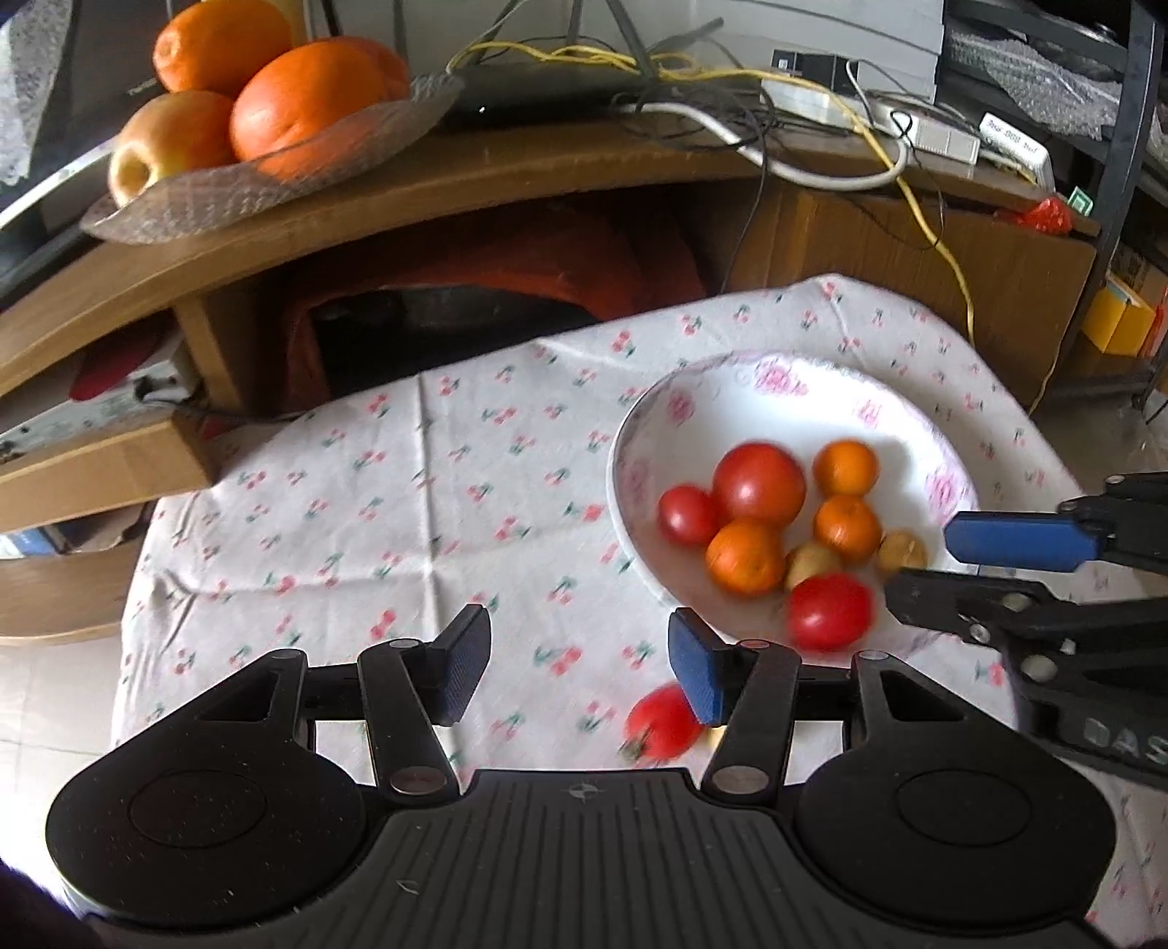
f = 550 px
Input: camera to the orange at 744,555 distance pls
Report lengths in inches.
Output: 8.1in.
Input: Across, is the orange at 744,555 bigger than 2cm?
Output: Yes.
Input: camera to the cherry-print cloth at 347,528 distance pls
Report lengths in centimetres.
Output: 26.1cm.
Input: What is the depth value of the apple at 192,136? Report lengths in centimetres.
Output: 17.5cm.
